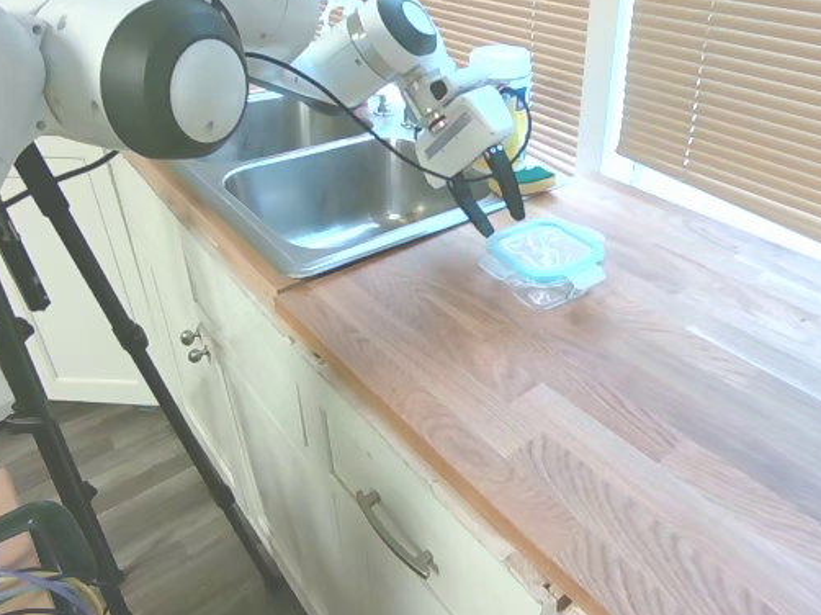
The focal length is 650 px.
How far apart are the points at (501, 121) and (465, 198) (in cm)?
15.1
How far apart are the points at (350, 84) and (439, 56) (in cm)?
12.9
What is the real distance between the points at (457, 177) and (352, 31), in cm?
24.5
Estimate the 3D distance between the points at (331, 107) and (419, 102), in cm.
11.4
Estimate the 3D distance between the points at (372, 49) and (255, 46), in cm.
20.2
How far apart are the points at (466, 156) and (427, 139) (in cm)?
8.7
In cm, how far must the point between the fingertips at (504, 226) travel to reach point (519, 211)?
4.9
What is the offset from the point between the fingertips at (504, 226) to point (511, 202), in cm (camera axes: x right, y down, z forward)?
0.6, -3.0, -4.8
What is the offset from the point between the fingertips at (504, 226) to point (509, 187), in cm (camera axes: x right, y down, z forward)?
0.4, -4.9, -4.8
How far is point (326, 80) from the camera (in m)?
0.790
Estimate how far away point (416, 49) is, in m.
0.775
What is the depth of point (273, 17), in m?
0.561
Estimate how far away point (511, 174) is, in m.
0.835
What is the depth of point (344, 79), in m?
0.788
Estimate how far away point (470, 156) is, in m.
0.849
